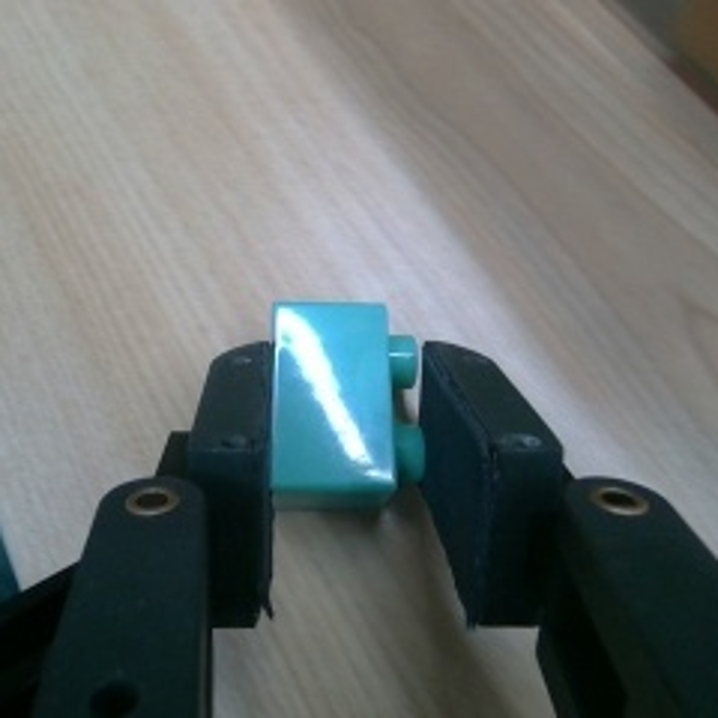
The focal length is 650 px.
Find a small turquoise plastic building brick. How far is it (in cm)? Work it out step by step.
Pixel: (345, 453)
Endpoints: (347, 303), (347, 507)
Size in pixels = 507 - 303 = 204 px
Physical size: about 3.0 cm
Depth = focal length * physical size / size in pixels = 650 * 3.0 / 204 = 9.6 cm
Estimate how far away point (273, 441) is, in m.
0.088
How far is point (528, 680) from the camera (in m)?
0.098
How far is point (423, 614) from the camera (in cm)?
10.4
